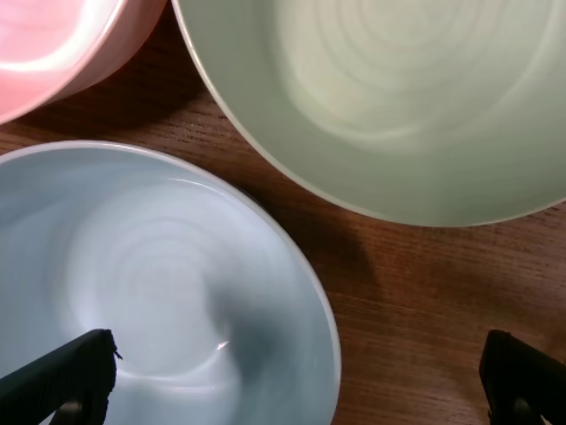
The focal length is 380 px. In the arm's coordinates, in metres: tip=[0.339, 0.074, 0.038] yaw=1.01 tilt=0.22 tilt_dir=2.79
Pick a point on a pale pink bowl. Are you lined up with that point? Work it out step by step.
Pale pink bowl: pixel (14, 52)
Where the gripper would land: (300, 312)
Gap right in the picture ≈ -0.099 m
Gap up in the picture ≈ 0.076 m
Picture right, in the arm's axes = (cos(yaw), sin(yaw)) = (cos(1.01), sin(1.01)) = (0.532, 0.847)
Picture up, in the arm's axes = (-sin(yaw), cos(yaw)) = (-0.847, 0.532)
Move = gap right * picture right + gap up * picture up = -0.099 * (0.532, 0.847) + 0.076 * (-0.847, 0.532) = (-0.117, -0.043) m
Target = tip + move = (0.339, 0.074) + (-0.117, -0.043) = (0.222, 0.031) m
Length of the move = sqrt((-0.117)^2 + (-0.043)^2) = 0.125 m
Lined up (within 0.02 m)? 0.125 >= 0.02, so no
